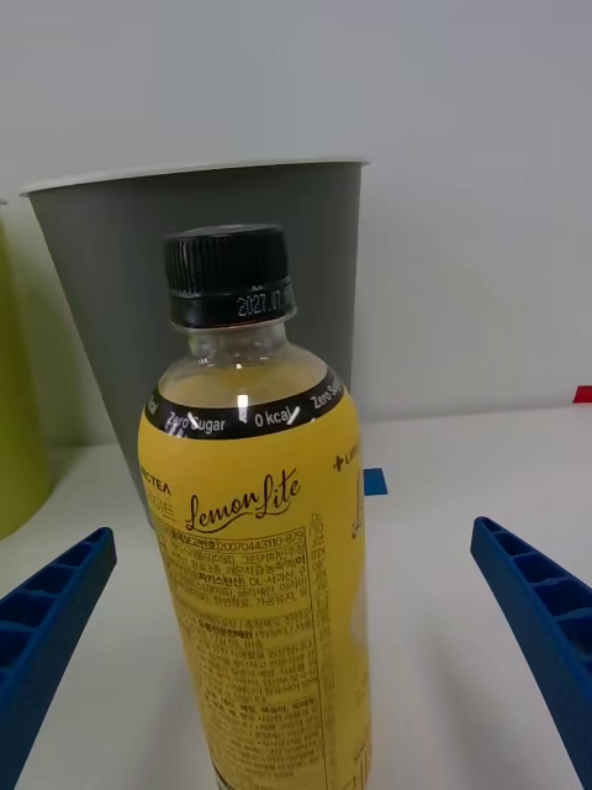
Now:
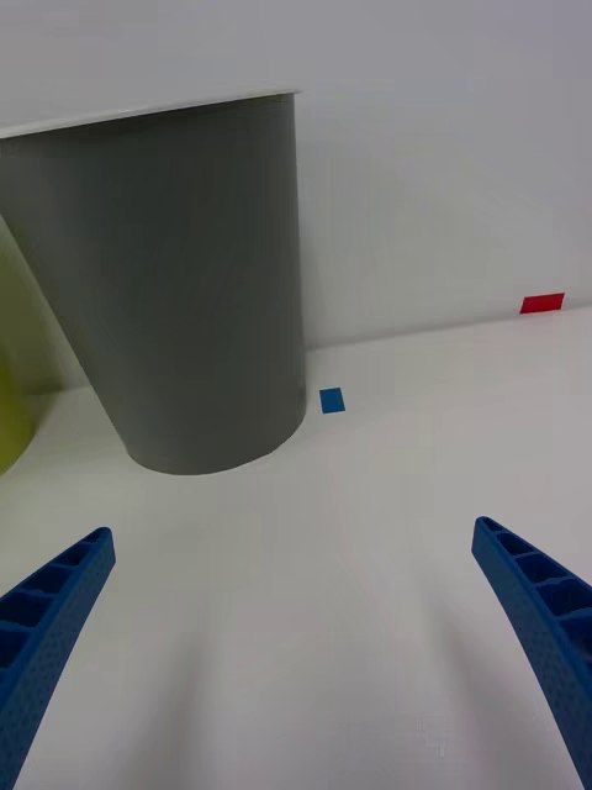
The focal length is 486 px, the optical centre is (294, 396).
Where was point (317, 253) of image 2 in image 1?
[363, 326]
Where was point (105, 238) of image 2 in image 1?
[156, 292]
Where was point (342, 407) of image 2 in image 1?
[383, 490]
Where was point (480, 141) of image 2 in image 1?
[538, 225]
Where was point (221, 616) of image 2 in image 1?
hidden
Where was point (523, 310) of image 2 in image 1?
[576, 399]
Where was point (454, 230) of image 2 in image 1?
[507, 311]
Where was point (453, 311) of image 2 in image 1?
[501, 395]
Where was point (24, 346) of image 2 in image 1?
[54, 397]
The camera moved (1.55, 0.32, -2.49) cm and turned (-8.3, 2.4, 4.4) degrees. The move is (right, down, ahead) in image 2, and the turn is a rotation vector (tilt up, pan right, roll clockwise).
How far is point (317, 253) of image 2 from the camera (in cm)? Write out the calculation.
In image 1: (363, 326)
Lens distortion: small
Corrected for the turn = (363, 326) rotated by (8.3, -2.4, -4.4) degrees = (336, 248)
Parallax in x = 336 - 317 = 19 px
Pixels from centre = 336 - 294 = 42 px
Depth = (focal length * move right - pixels from centre * move ahead) / parallax = (486 * 1.55 - 42 * (-2.49)) / 19 = (753.3 - (-104.58)) / 19 = 857.88 / 19 = 45.2 cm
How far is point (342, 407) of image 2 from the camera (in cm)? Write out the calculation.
In image 1: (383, 490)
Lens distortion: small
Corrected for the turn = (383, 490) rotated by (8.3, -2.4, -4.4) degrees = (365, 412)
Parallax in x = 365 - 342 = 23 px
Pixels from centre = 365 - 294 = 71 px
Depth = (focal length * move right - pixels from centre * move ahead) / parallax = (486 * 1.55 - 71 * (-2.49)) / 23 = (753.3 - (-176.79)) / 23 = 930.09 / 23 = 40.4 cm
